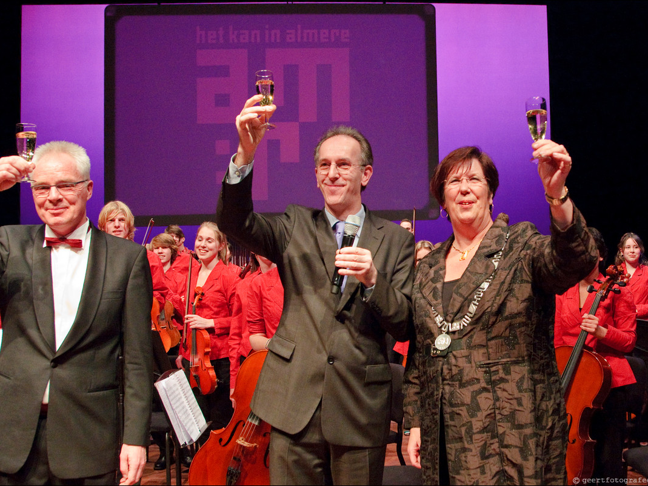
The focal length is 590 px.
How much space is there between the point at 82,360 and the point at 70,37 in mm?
5635

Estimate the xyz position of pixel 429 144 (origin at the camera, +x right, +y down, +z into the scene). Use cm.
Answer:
(115, -107, 648)

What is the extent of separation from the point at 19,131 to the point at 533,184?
5869 millimetres

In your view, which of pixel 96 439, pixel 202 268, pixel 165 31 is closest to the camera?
pixel 96 439

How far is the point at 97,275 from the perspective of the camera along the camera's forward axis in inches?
70.6

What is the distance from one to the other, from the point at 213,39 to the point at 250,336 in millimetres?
3870

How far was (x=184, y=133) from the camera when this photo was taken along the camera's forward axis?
628 centimetres

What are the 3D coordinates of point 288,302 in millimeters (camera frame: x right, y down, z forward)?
(-116, 195, 1953)

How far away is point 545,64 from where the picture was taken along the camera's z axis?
6.73 meters

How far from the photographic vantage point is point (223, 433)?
105 inches

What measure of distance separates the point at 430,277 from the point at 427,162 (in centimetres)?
460

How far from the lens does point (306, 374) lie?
6.03ft

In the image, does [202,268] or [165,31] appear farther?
[165,31]

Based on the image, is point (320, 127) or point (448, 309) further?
point (320, 127)

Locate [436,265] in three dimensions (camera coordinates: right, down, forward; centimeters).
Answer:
(39, 8, 206)

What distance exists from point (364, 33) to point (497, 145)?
6.27ft

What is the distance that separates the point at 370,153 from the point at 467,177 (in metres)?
0.35

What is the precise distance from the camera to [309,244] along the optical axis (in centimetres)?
198

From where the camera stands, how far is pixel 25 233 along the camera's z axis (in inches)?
72.6

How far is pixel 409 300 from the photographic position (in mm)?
2012

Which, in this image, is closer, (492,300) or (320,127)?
(492,300)

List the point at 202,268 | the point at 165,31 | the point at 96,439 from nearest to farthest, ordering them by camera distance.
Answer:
the point at 96,439 → the point at 202,268 → the point at 165,31

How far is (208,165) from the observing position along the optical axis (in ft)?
20.6
